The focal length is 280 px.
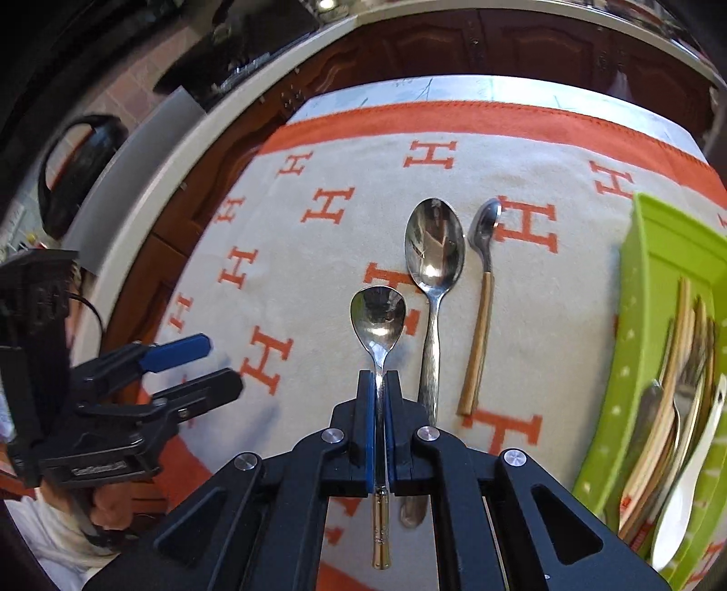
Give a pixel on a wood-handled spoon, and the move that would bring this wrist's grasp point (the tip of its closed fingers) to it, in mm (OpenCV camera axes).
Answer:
(477,350), offset (56, -15, 20)

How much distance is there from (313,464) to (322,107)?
1.615ft

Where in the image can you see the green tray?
(645, 291)

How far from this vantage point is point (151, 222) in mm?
306

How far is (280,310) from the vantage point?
0.712 ft

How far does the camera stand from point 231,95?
1.152 ft

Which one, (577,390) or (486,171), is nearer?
(577,390)

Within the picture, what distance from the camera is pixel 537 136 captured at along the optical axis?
0.637 ft

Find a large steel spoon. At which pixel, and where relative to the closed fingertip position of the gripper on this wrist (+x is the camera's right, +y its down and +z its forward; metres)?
(434, 255), offset (0.036, -0.073, 0.041)

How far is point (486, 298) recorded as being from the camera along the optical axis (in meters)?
0.159

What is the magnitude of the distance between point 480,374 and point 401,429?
7.9 centimetres

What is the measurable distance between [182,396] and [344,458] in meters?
0.094

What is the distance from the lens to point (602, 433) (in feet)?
0.323

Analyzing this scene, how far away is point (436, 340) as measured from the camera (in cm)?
16.3

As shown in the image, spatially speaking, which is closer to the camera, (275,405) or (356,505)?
(356,505)

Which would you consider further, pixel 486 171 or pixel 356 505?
pixel 486 171

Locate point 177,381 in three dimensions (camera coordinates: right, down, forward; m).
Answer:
(-0.215, 0.074, 0.240)

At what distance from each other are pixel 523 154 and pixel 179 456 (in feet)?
1.440

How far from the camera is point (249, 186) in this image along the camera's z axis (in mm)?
324

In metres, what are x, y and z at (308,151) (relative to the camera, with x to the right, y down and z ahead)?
(-0.086, -0.205, 0.304)
